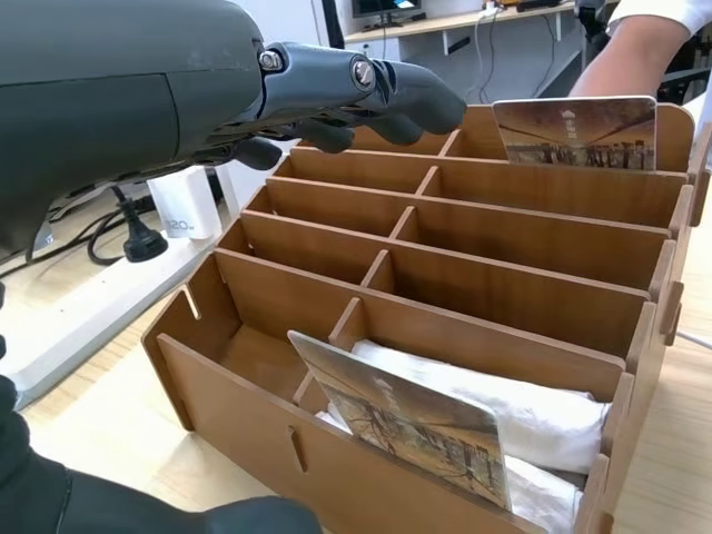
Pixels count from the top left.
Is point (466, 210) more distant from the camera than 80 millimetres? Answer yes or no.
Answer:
yes
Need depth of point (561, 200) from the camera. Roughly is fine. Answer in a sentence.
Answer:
Point (561, 200) appears at a camera distance of 202 millimetres.
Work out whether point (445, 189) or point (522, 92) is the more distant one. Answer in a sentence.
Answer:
Between point (522, 92) and point (445, 189), the one that lies farther from the camera is point (522, 92).
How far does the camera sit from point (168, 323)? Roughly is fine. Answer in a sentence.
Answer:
The distance between the camera and point (168, 323) comes out to 231 millimetres.
